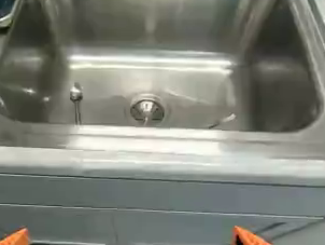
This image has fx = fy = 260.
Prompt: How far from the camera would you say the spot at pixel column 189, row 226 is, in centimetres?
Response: 62.2 centimetres

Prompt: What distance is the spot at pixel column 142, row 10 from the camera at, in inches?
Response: 27.2 inches

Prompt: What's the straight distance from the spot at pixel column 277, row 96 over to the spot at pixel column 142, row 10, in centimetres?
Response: 37.3 centimetres

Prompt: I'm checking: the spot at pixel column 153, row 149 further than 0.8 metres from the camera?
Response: no

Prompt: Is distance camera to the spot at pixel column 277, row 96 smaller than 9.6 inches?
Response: no

